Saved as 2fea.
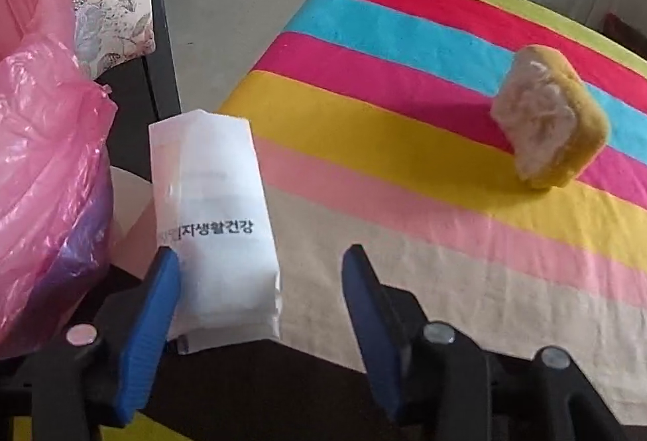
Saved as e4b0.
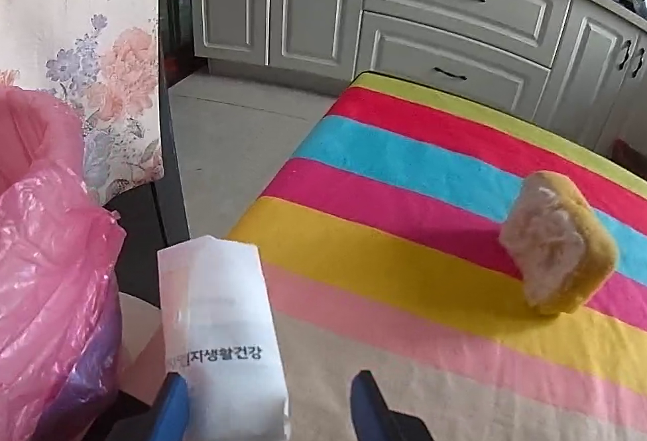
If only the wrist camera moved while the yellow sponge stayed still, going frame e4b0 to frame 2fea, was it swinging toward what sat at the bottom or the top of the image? The bottom.
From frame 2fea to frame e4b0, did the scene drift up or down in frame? Down.
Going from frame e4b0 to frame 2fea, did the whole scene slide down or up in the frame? Up.
